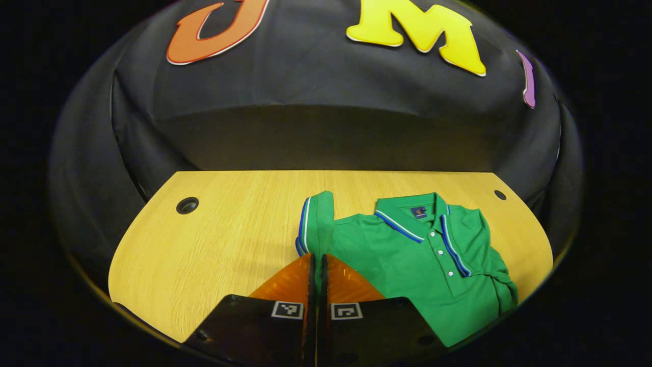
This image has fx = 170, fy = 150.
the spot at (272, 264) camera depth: 19 cm
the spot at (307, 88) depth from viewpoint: 22 cm
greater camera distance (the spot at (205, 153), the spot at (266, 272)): the spot at (205, 153)
